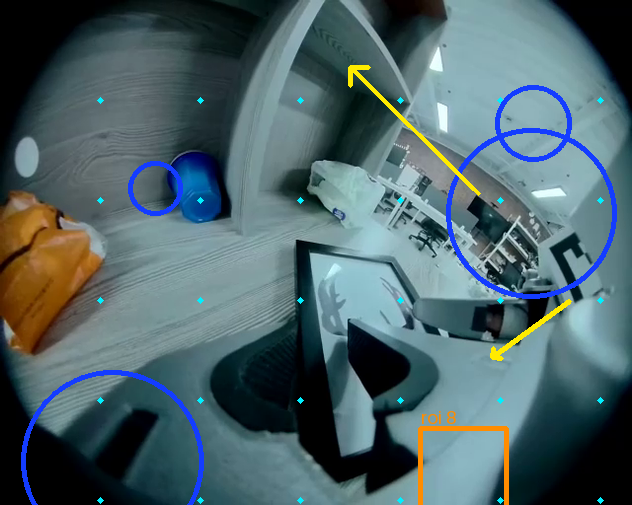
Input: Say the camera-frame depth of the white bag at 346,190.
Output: 24.2 centimetres
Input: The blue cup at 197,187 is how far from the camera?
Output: 12.5 centimetres
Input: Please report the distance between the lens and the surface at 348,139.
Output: 29.3 centimetres
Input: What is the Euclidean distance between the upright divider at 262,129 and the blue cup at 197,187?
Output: 9.4 centimetres
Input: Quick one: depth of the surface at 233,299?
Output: 10.6 centimetres
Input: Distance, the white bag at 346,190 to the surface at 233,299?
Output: 22.7 centimetres
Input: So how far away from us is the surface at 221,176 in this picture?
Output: 17.3 centimetres
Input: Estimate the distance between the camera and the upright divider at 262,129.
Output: 9.9 centimetres
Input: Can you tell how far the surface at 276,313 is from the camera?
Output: 11.2 centimetres
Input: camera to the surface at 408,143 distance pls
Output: 365.4 centimetres
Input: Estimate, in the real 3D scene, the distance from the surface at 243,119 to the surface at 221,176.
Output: 9.3 centimetres
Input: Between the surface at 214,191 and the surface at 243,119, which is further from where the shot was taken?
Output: the surface at 214,191
